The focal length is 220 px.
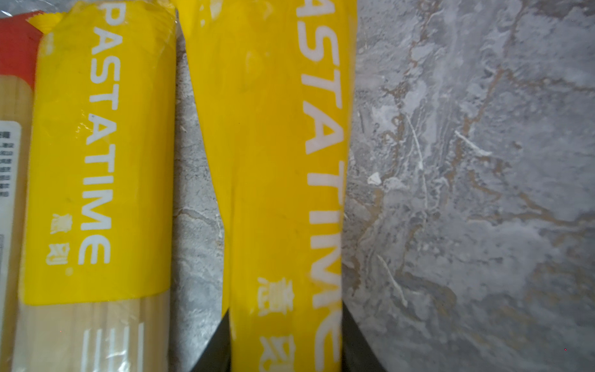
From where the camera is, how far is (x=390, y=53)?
0.371ft

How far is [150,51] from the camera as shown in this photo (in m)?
0.109

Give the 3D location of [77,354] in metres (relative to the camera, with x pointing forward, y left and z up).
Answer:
(0.088, 0.096, -0.069)

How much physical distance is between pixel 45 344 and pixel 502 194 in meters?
0.214

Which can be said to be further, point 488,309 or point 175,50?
point 175,50

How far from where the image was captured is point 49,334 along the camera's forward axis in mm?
90

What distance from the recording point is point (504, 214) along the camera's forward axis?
0.330 feet

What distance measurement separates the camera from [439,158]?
0.106m

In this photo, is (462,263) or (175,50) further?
(175,50)

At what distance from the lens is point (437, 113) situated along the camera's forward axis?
108 mm

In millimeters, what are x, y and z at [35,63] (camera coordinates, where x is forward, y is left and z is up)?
(125, 171, 75)

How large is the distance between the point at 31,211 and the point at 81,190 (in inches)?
1.31

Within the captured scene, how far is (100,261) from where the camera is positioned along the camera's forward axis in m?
0.092

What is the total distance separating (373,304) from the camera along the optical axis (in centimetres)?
10.3

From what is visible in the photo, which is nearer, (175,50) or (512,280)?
(512,280)

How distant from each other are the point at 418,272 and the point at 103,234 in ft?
0.475

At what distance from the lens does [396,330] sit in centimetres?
10.1

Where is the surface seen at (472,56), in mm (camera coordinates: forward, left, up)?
(109, -83, 58)

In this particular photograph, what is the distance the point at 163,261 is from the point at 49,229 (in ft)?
0.180

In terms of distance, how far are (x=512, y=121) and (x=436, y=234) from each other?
0.058 metres

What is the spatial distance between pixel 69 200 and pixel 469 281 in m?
0.187
